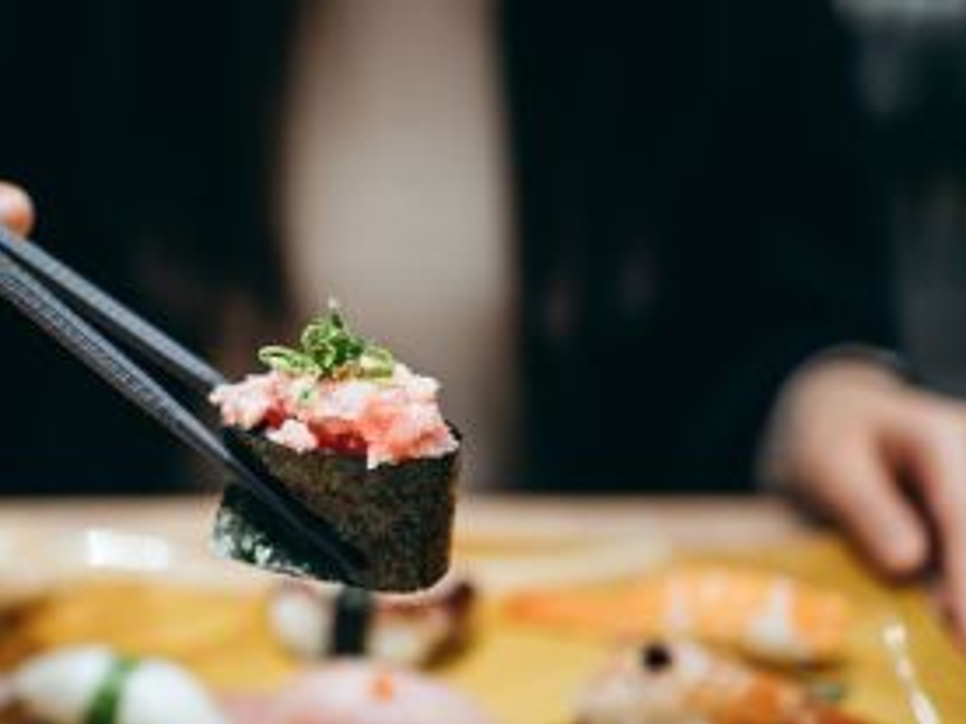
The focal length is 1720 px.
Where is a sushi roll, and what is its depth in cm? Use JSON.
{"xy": [341, 459], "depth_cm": 27.8}
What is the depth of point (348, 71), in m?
0.537
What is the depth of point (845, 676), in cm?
39.8
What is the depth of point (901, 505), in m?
0.430
